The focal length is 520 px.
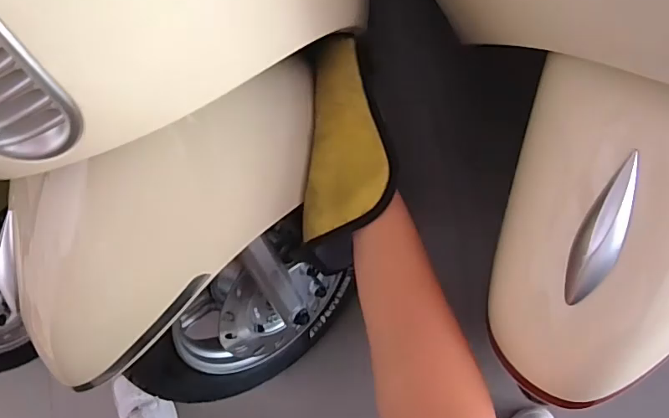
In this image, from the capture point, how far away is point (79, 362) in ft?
1.404

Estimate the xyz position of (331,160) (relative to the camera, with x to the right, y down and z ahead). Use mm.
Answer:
(-1, -39, 415)

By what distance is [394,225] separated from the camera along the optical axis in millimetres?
402

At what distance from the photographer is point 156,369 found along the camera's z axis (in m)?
0.519

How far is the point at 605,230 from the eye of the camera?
0.295 metres

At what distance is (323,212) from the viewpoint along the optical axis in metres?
0.426

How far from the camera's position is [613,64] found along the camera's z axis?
0.331m

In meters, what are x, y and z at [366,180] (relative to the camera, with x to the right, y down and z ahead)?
(0.026, -0.023, 0.407)

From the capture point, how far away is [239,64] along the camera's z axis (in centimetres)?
30.2

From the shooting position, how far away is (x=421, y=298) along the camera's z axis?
1.277 feet

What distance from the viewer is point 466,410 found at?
1.131 ft

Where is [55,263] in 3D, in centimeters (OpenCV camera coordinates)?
(-23.1, 4.3, 38.4)
